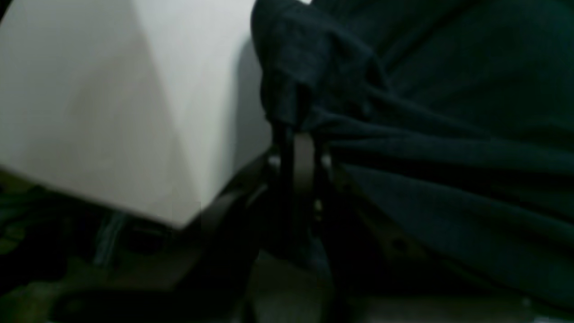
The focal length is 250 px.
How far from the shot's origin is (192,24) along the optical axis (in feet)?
0.481

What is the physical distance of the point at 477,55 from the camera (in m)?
0.148

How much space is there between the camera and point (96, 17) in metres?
0.144

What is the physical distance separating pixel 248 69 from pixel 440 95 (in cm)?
11.6

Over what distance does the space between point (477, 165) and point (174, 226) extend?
171 millimetres

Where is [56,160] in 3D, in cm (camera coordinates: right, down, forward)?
(-12.7, -0.1, 13.7)

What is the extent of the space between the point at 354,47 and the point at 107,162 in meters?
0.148

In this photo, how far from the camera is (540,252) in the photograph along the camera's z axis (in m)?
0.129

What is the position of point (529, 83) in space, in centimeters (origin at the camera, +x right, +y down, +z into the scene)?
(14.7, -4.7, 14.4)

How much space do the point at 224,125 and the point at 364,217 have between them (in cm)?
10.0

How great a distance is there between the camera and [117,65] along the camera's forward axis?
14.2 cm

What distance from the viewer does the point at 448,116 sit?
143 millimetres

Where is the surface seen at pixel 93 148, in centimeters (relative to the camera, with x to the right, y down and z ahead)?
(-10.7, -0.7, 13.8)

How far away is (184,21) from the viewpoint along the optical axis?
146mm

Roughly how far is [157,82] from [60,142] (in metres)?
0.063

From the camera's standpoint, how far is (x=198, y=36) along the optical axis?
146 mm

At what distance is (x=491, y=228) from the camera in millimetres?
131

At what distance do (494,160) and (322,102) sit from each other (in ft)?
0.331
